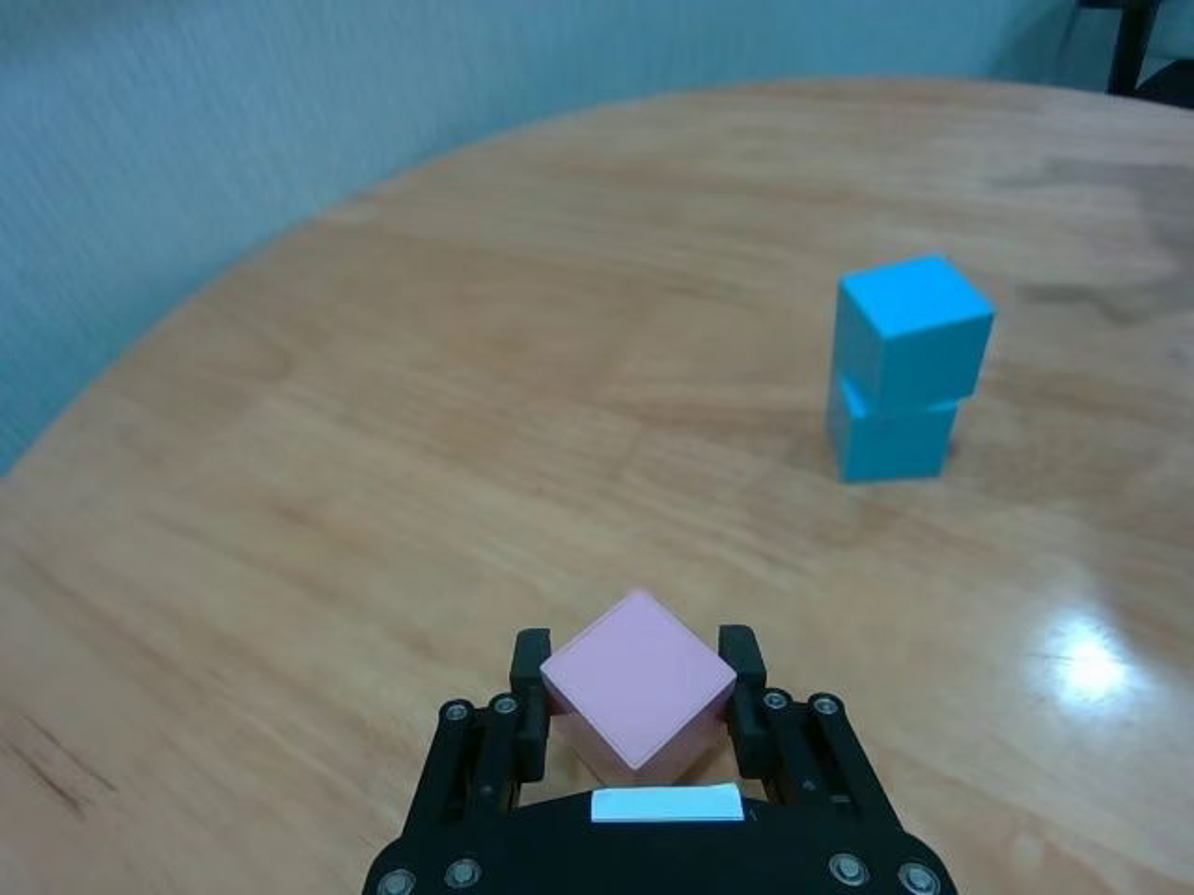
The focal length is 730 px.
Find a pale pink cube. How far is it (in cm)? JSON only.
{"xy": [638, 685], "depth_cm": 15.4}
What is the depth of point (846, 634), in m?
0.20
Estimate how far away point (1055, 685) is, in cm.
17.9
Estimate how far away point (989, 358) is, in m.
0.26
